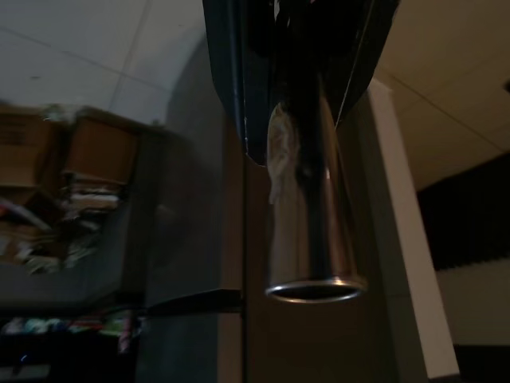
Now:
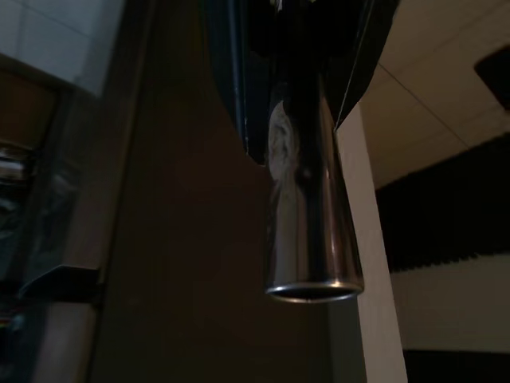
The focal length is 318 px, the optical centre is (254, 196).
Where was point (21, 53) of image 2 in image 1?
[113, 106]
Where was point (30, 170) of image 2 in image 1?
[124, 200]
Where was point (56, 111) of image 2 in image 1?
[140, 150]
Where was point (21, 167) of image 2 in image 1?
[116, 198]
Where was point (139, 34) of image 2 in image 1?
hidden
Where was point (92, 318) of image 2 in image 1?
[241, 324]
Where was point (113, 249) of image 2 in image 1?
[245, 275]
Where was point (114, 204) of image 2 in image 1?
[241, 243]
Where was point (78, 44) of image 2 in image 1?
[159, 96]
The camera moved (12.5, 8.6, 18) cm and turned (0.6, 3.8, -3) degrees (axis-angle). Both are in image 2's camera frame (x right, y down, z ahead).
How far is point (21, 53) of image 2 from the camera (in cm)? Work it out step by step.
In image 1: (113, 106)
Lens distortion: small
Corrected for the turn = (113, 106) rotated by (-0.6, -3.8, 3) degrees = (92, 99)
Disparity in x = 92 − 21 = 71 px
Pixels from centre = 92 − 254 = -162 px
Depth = (focal length × move right − pixels from centre × move ahead) ÷ disparity = (318 × 12.5 − (-162) × 18) ÷ 71 = (3975 − (-2916)) ÷ 71 = 6891 ÷ 71 = 97.1 cm
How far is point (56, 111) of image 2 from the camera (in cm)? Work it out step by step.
In image 1: (140, 150)
Lens distortion: small
Corrected for the turn = (140, 150) rotated by (-0.6, -3.8, 3) degrees = (118, 146)
Disparity in x = 118 − 56 = 62 px
Pixels from centre = 118 − 254 = -136 px
Depth = (focal length × move right − pixels from centre × move ahead) ÷ disparity = (318 × 12.5 − (-136) × 18) ÷ 62 = (3975 − (-2448)) ÷ 62 = 6423 ÷ 62 = 103.6 cm
